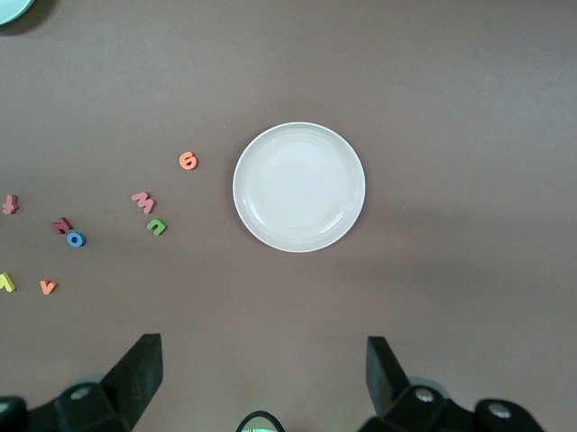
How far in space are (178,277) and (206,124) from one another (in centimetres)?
26.0

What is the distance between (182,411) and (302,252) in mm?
400

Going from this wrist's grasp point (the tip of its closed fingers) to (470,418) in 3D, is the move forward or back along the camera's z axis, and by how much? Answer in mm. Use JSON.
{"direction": "back", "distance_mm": 64}

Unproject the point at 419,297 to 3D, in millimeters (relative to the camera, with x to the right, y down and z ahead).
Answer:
(220, 137, 595)

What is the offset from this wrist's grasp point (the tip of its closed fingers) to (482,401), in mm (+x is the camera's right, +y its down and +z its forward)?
(66, -7, -64)

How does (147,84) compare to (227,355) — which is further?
(227,355)

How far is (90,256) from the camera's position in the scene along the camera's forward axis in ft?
1.920

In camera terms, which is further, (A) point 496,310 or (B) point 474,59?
(A) point 496,310

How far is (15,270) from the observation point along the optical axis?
594 millimetres

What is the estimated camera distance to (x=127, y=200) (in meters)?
0.559

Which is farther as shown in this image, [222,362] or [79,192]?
[222,362]

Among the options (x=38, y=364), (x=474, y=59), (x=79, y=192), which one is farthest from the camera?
(x=38, y=364)

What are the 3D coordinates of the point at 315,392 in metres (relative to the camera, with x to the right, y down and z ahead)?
(0.045, 0.328, 0.648)

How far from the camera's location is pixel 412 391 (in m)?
0.107

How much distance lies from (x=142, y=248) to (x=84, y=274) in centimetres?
11.8

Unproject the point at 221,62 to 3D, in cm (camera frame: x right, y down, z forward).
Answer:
(-10.1, -22.5, 50.4)

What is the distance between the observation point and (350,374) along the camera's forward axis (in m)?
0.636

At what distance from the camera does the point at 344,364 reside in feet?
2.070

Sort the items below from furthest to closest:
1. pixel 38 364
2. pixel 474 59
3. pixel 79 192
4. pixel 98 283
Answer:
1. pixel 38 364
2. pixel 98 283
3. pixel 79 192
4. pixel 474 59

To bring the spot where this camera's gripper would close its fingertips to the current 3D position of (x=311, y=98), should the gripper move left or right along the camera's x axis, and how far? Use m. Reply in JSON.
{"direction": "right", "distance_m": 0.041}

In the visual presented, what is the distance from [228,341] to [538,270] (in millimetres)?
545

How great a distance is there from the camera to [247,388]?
648 mm

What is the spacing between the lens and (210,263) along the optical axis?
0.585 metres

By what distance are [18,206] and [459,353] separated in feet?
2.606

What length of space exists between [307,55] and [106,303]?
0.530 m

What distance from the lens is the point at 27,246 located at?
58.2 cm

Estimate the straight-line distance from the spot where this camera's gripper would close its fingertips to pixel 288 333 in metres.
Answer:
0.476
